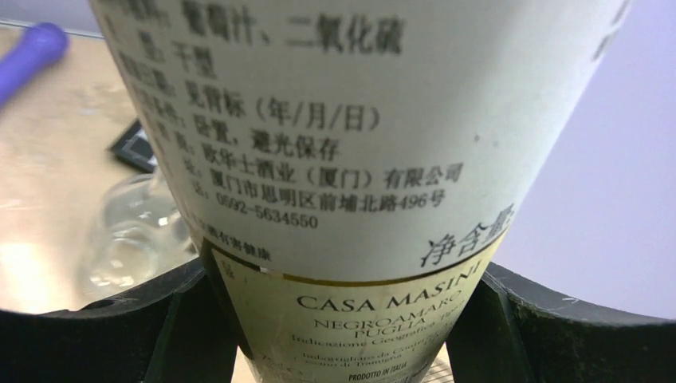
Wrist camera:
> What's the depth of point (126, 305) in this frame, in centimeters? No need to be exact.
8
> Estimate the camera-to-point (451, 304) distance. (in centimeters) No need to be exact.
8
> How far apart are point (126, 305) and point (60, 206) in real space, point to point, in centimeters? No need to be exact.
45
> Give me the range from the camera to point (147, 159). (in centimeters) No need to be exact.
50
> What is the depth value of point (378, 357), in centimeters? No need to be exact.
8
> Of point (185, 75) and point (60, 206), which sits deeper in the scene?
point (60, 206)
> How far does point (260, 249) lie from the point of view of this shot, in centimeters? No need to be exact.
6
